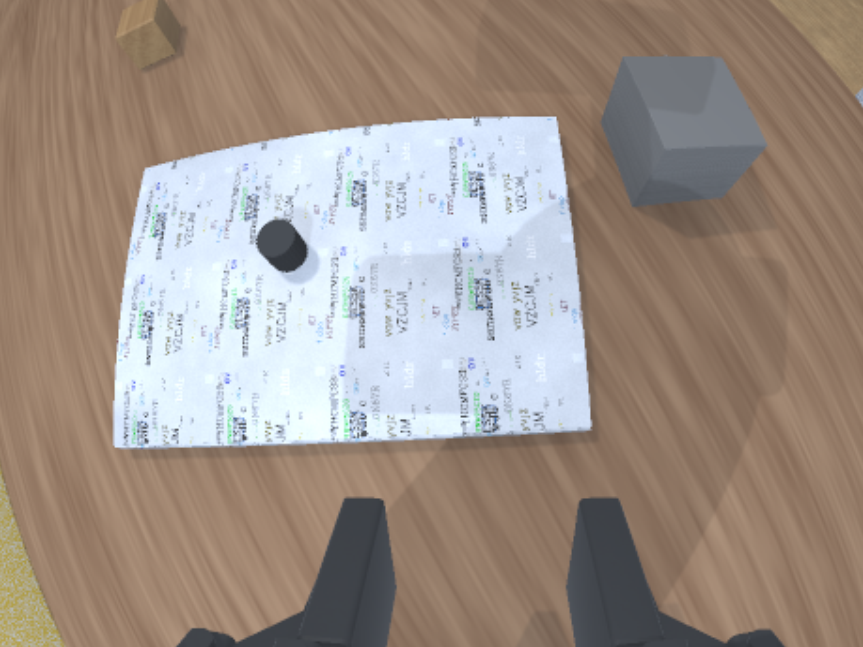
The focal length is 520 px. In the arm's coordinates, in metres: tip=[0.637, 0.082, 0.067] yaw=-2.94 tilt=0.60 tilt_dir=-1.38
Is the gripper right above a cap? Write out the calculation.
Cap: pixel (281, 245)
Spot straight below the gripper: (479, 507)
Offset right in the picture ≈ -0.077 m
Offset up in the picture ≈ 0.098 m
Picture right, in the arm's axes = (cos(yaw), sin(yaw)) = (cos(-2.94), sin(-2.94)) = (-0.980, -0.200)
Picture up, in the arm's axes = (-sin(yaw), cos(yaw)) = (0.200, -0.980)
Move = offset right × picture right + offset up × picture up = -0.077 × (-0.980, -0.200) + 0.098 × (0.200, -0.980) = (0.095, -0.081) m
New position = tip + move = (0.637, 0.082) + (0.095, -0.081) = (0.732, 0.001) m
Length of the move = √(0.095² + (-0.081)²) = 0.125 m
Lined up (within 0.02 m)? 0.125 ≥ 0.02, so no
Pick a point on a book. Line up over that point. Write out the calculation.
Book: pixel (375, 296)
Spot straight below the gripper: (479, 507)
Offset right in the picture ≈ -0.041 m
Offset up in the picture ≈ 0.082 m
Picture right, in the arm's axes = (cos(yaw), sin(yaw)) = (cos(-2.94), sin(-2.94)) = (-0.980, -0.200)
Picture up, in the arm's axes = (-sin(yaw), cos(yaw)) = (0.200, -0.980)
Move = offset right × picture right + offset up × picture up = -0.041 × (-0.980, -0.200) + 0.082 × (0.200, -0.980) = (0.057, -0.072) m
New position = tip + move = (0.637, 0.082) + (0.057, -0.072) = (0.694, 0.010) m
Length of the move = √(0.057² + (-0.072)²) = 0.092 m
Already lined up (within 0.02 m)? 0.092 ≥ 0.02, so no
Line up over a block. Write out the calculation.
Block: pixel (679, 128)
Spot straight below the gripper: (479, 507)
Offset right in the picture ≈ 0.077 m
Offset up in the picture ≈ 0.141 m
Picture right, in the arm's axes = (cos(yaw), sin(yaw)) = (cos(-2.94), sin(-2.94)) = (-0.980, -0.200)
Picture up, in the arm's axes = (-sin(yaw), cos(yaw)) = (0.200, -0.980)
Move = offset right × picture right + offset up × picture up = 0.077 × (-0.980, -0.200) + 0.141 × (0.200, -0.980) = (-0.047, -0.154) m
New position = tip + move = (0.637, 0.082) + (-0.047, -0.154) = (0.590, -0.072) m
Length of the move = √((-0.047)² + (-0.154)²) = 0.161 m
Already lined up (within 0.02 m)? 0.161 ≥ 0.02, so no
